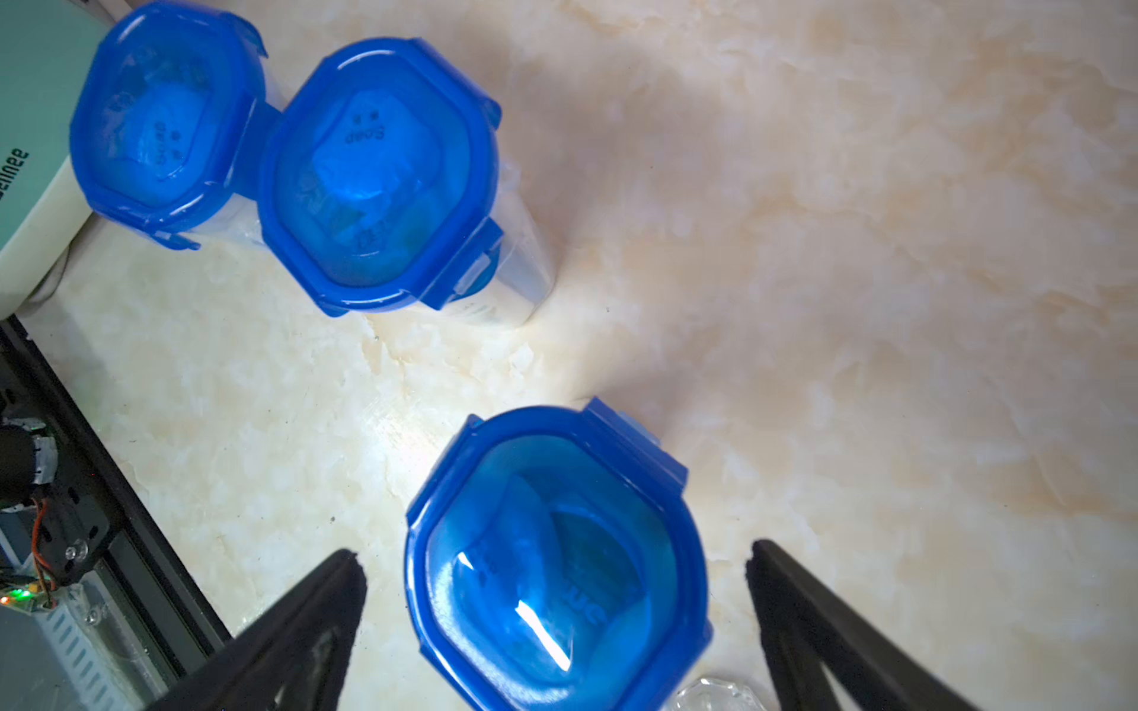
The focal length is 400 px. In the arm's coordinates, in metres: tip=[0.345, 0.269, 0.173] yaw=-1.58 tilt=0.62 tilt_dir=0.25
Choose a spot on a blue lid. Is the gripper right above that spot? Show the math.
Blue lid: pixel (556, 628)
Where the gripper would land: (568, 542)
Offset right in the picture ≈ -0.003 m
Offset up in the picture ≈ -0.021 m
Picture right, in the arm's axes = (cos(yaw), sin(yaw)) = (cos(-1.58), sin(-1.58)) = (-0.009, -1.000)
Picture up, in the arm's axes = (-sin(yaw), cos(yaw)) = (1.000, -0.009)
Move = offset right · picture right + offset up · picture up = -0.003 · (-0.009, -1.000) + (-0.021) · (1.000, -0.009) = (-0.021, 0.003) m
New position = tip + move = (0.345, 0.269) + (-0.021, 0.003) = (0.324, 0.272) m
Distance to move = √((-0.021)² + 0.003²) = 0.021 m
Lined up (within 0.02 m)? 0.021 ≥ 0.02, so no
